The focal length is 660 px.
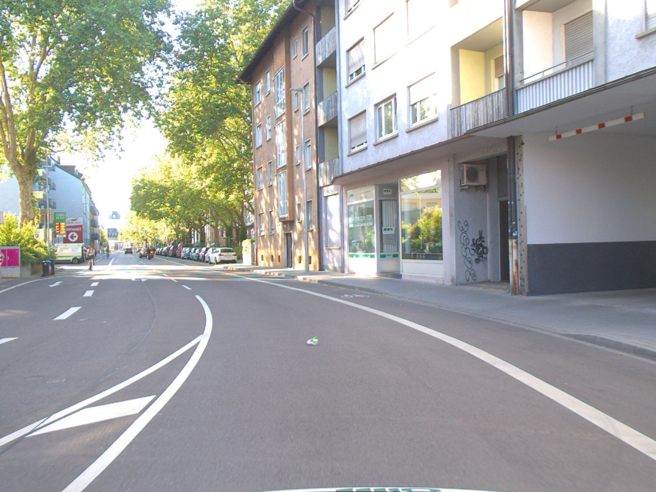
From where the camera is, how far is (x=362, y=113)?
2698cm

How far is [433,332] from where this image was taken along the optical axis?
10.5 meters

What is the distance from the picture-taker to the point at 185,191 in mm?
75103

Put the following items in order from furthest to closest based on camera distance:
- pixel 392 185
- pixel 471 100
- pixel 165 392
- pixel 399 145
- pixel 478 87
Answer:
pixel 392 185
pixel 399 145
pixel 478 87
pixel 471 100
pixel 165 392

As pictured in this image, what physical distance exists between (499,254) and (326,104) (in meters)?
14.0

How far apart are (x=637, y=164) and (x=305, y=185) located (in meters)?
18.1

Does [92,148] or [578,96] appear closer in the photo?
[578,96]

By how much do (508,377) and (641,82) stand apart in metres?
6.74

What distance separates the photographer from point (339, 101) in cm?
2920

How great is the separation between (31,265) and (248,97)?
74.3 ft

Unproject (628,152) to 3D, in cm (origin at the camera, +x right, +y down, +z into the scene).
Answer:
(783, -232, 1694)

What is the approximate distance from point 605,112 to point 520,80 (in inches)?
101

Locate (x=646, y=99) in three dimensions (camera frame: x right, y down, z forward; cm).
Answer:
(637, -280, 1299)

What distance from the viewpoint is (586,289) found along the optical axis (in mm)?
15738

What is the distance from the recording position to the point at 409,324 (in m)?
11.5

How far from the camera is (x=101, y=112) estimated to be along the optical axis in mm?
53206

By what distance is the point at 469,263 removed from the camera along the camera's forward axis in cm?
1950

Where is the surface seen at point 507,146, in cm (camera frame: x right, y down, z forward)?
(462, -242, 1683)

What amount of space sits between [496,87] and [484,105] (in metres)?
2.12

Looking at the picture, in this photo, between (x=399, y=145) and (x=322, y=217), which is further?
(x=322, y=217)

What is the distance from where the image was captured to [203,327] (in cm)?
1165

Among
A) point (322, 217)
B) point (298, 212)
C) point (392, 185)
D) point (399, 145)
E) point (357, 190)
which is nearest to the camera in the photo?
point (399, 145)

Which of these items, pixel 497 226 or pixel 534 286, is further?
pixel 497 226
